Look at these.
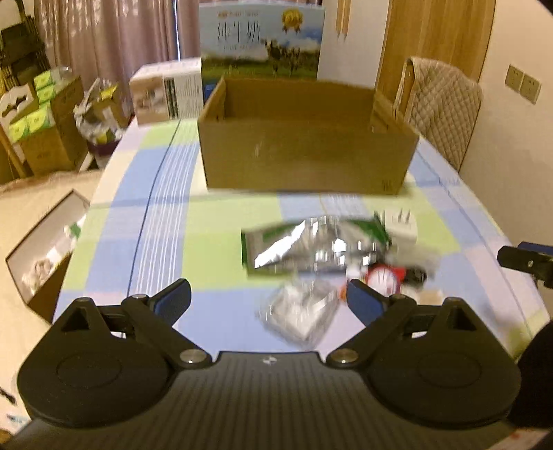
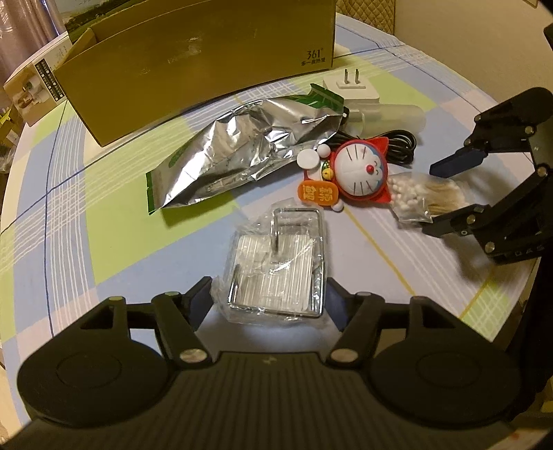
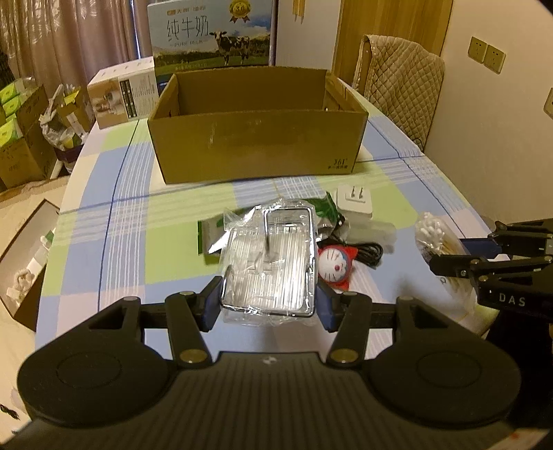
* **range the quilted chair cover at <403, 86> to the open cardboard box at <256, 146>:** 767mm
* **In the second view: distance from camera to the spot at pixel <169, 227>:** 209mm
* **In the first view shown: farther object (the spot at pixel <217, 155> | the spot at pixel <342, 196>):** The spot at pixel <342, 196>
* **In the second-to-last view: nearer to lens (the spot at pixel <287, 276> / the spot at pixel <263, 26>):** The spot at pixel <287, 276>
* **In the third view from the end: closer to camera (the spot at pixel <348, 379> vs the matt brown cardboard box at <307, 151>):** The spot at pixel <348, 379>
